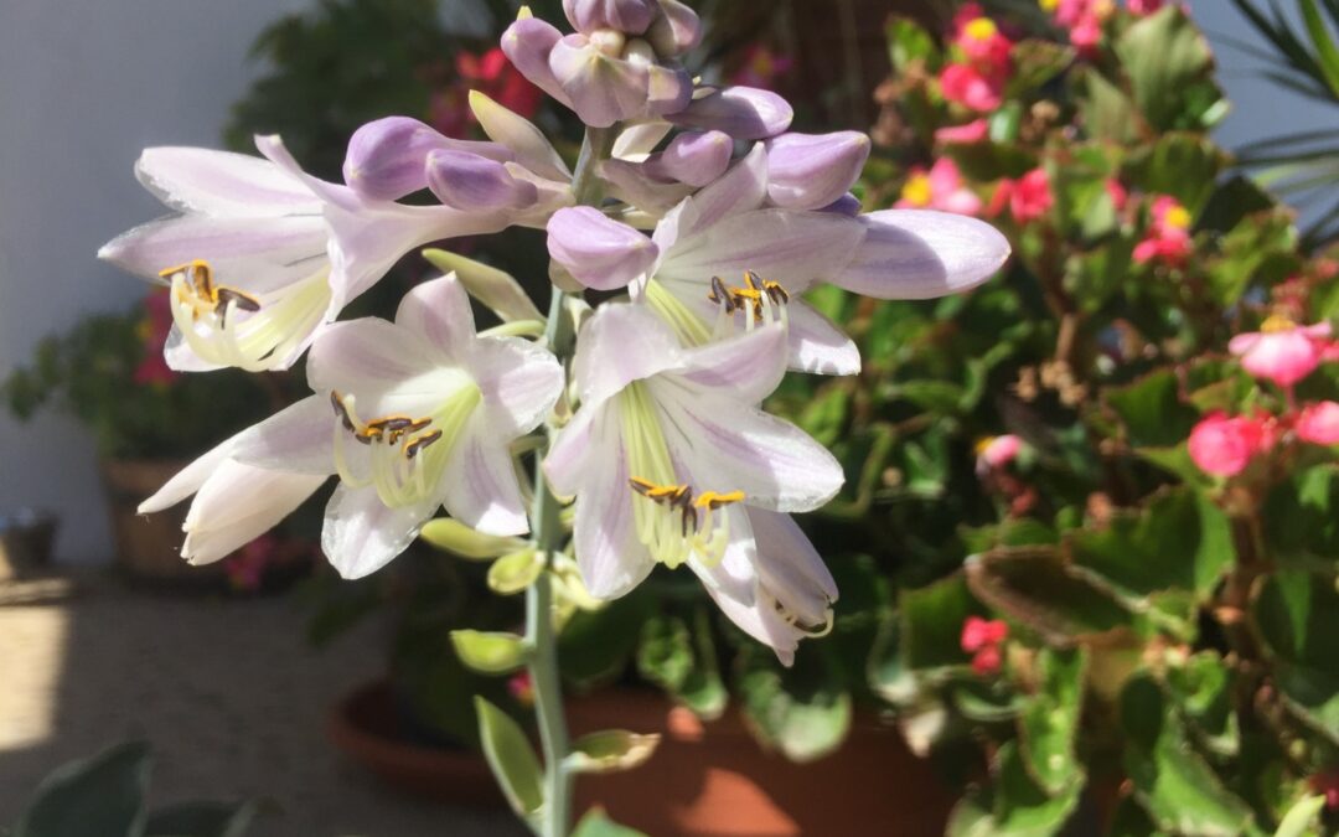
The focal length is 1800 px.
Please report the distance between the lens and the terracotta pot at 676,773. (in cm) Answer: That's 63.2 centimeters.
What's the depth to the purple flower bud at 401,155, in cm? Answer: Its depth is about 33.1 centimeters.
What's the distance from my viewpoint to the surface at 574,460, in cm? Answer: About 32.8 centimeters from the camera.
The terracotta pot at 676,773 and the purple flower bud at 401,155: distance, in cm? Answer: My estimate is 35.0 centimeters.
Work out how far the surface at 884,647 is from the camera's viewpoint. (in cm) Answer: That's 60.8 centimeters.
The surface at 574,460 is how far from the surface at 1254,502, in cm? Answer: It comes to 31.8 centimeters.
Please report the distance between the lens and the surface at 1278,428. (in cm) Answer: About 55.0 centimeters.
How far does the surface at 1254,502 lie from the point of view of this shot, in cm? Answer: 57.2 centimeters or so.
